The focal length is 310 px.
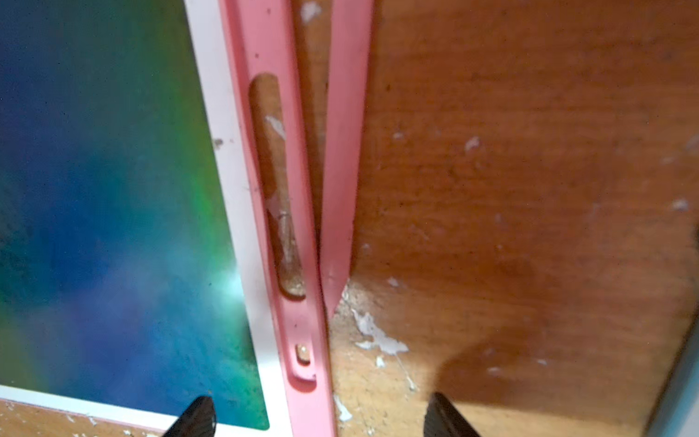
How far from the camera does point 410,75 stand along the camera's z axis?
0.245 ft

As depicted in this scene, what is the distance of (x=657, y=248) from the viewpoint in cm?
7.8

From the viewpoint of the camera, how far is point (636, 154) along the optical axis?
0.238 feet

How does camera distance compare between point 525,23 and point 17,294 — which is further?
point 17,294

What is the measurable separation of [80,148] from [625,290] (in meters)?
0.156

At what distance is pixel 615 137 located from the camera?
7.2 centimetres

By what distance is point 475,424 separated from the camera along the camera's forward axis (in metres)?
0.102

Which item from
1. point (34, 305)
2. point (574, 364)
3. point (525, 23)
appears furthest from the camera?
point (34, 305)

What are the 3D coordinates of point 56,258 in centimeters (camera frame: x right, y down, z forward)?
(-11.1, 1.4, 10.8)

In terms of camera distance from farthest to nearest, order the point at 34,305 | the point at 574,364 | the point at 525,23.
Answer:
the point at 34,305 → the point at 574,364 → the point at 525,23

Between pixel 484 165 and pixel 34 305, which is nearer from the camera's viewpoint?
pixel 484 165

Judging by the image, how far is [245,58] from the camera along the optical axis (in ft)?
0.256

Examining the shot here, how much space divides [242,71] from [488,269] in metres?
0.080

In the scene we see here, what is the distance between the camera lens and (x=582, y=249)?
80 mm

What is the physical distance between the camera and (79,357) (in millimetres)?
124

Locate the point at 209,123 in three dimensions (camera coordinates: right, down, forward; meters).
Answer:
(-0.038, -0.024, 0.083)

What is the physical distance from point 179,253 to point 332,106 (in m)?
0.066

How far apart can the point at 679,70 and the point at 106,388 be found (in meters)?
0.208

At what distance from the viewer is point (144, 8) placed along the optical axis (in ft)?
0.251

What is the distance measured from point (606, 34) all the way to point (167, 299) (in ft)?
0.442

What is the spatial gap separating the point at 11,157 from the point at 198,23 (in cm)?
8.4

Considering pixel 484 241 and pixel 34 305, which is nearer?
pixel 484 241

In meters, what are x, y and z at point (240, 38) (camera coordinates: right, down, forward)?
(-0.027, -0.041, 0.077)
